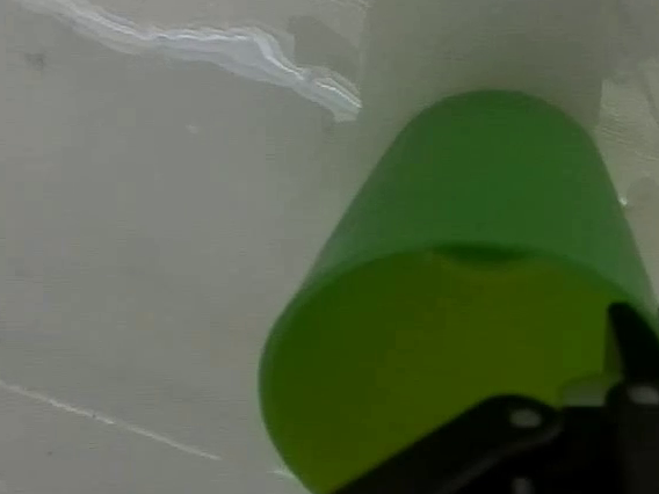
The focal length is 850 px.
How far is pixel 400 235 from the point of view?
0.447ft

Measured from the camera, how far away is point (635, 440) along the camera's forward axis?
0.343 feet

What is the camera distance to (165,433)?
27.6 centimetres

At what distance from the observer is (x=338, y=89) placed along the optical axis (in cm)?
21.1

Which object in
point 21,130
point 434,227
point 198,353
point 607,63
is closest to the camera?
point 434,227

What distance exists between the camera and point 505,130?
180 mm

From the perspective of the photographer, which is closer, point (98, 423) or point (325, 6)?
point (325, 6)

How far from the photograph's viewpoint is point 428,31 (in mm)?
200

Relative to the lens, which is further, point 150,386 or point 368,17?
point 150,386

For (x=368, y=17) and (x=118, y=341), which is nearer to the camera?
(x=368, y=17)

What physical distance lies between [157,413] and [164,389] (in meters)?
0.010

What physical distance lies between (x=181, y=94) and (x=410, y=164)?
0.072 m

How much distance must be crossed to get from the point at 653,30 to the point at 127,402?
0.186m

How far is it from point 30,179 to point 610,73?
14.9 centimetres

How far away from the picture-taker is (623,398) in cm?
12.0

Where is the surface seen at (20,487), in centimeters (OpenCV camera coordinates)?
(-9.7, 7.8, 29.6)

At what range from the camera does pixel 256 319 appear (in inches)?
9.84

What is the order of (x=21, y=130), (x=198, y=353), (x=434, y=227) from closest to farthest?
(x=434, y=227) < (x=21, y=130) < (x=198, y=353)

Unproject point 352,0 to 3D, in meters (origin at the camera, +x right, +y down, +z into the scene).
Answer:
(0.006, -0.057, 0.199)

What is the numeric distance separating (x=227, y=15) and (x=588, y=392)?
0.123m

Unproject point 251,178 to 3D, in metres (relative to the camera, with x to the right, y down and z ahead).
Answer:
(-0.019, -0.018, 0.227)

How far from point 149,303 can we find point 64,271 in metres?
0.023

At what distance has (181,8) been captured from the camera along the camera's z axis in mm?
207
